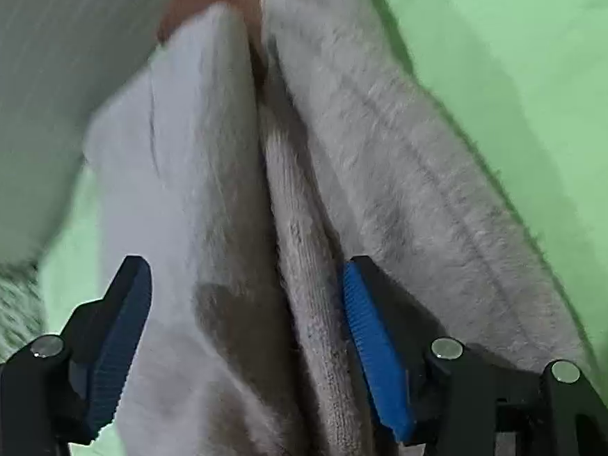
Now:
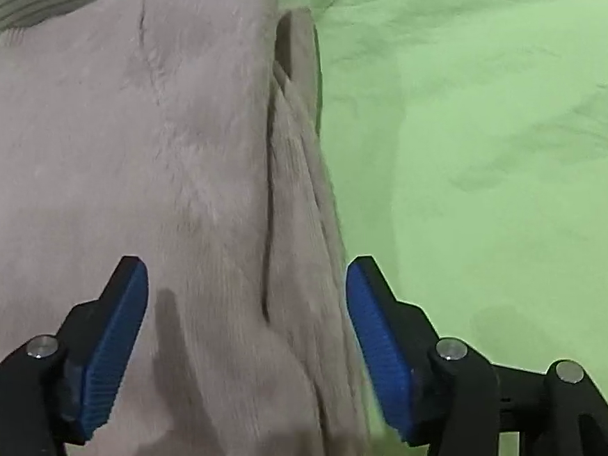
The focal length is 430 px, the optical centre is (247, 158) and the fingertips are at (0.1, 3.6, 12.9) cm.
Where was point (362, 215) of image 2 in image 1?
[503, 129]
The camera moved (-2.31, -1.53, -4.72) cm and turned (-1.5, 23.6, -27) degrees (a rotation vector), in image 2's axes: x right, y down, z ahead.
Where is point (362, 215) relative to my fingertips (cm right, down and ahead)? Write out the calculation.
Match in image 1: (503, 129)
Lens distortion: too large to triangulate
Estimated depth ≈ 18.3 cm
Right of the camera ≈ 5.1 cm
Down from the camera ≈ 2.5 cm
Offset = (right, down, depth) - fingertips = (5.1, 2.5, 18.3) - (0.1, 3.6, 12.9) = (5.0, -1.1, 5.4) cm
Is that point where the fingertips would close? no
